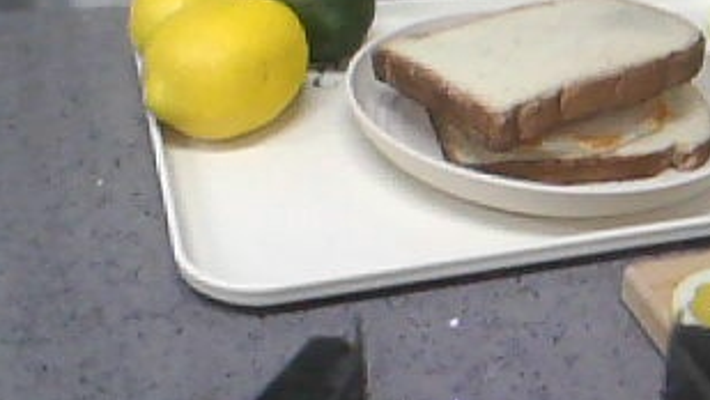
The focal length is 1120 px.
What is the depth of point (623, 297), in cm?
43.6
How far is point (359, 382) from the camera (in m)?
0.110
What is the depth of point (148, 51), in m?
0.510
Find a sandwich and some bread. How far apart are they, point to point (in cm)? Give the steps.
Sandwich: pixel (568, 88), depth ≈ 47.6 cm
Bread: pixel (513, 74), depth ≈ 49.0 cm
Gap in the image plane ≈ 2.4 cm
Depth gap = 49.0 - 47.6 = 1.4 cm
Straight-line distance = √(gap in the image plane² + depth gap²) = √(2.4² + 1.4²) = 2.8 cm
